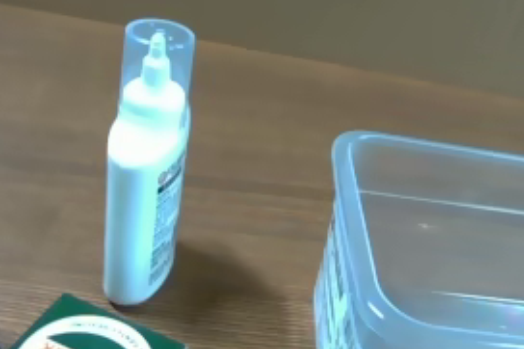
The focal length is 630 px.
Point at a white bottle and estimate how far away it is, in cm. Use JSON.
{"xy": [147, 139], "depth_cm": 26.6}
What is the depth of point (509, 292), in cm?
37.7
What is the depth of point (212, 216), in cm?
38.6
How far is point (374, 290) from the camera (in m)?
0.224
